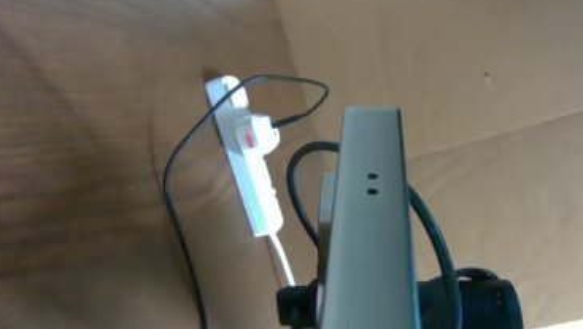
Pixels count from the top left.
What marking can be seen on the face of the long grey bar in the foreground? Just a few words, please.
Two small dark dots
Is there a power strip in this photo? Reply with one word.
Yes
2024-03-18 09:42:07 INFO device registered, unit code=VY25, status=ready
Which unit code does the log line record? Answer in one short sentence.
The unit code is VY25.
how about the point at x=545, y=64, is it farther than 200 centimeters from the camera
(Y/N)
N
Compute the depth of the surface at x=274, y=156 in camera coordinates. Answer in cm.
82.6 centimeters
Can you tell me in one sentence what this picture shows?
A white power strip with a plug and black cable lies on a brown surface, with a grey bar-shaped piece of equipment and thick black cables in the foreground.
